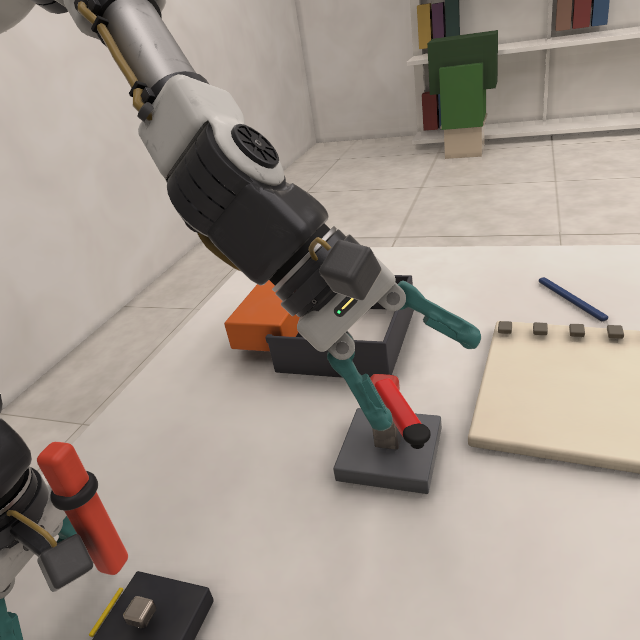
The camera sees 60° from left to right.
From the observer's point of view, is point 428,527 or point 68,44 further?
point 68,44

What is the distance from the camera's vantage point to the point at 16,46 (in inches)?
82.45

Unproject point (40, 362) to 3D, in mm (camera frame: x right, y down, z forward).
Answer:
(-1142, 174, 2253)

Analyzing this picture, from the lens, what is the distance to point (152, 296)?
9.073 feet

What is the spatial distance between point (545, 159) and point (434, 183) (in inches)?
30.80

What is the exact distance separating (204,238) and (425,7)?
430.9cm

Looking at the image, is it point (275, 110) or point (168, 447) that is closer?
point (168, 447)

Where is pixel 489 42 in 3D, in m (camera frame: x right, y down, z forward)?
(1.099, -1.800, 3.575)

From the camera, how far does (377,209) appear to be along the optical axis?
3.347 meters

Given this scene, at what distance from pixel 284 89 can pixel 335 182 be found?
3.400ft

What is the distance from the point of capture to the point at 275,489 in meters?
0.535

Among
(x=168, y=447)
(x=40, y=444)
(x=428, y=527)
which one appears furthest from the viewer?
(x=40, y=444)

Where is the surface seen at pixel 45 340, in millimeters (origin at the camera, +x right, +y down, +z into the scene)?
(-1132, 85, 2273)

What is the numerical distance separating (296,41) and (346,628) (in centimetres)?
489.3

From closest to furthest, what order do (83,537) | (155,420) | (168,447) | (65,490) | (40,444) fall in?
1. (65,490)
2. (83,537)
3. (168,447)
4. (155,420)
5. (40,444)

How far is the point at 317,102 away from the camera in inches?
192.75

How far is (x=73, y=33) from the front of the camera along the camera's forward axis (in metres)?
2.352

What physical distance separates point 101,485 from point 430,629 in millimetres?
360

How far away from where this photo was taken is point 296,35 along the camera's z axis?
15.018 feet

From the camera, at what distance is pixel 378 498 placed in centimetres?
50.7

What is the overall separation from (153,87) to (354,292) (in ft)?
0.695

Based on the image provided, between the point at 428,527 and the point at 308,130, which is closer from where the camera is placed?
the point at 428,527

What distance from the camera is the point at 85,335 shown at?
248.0 cm
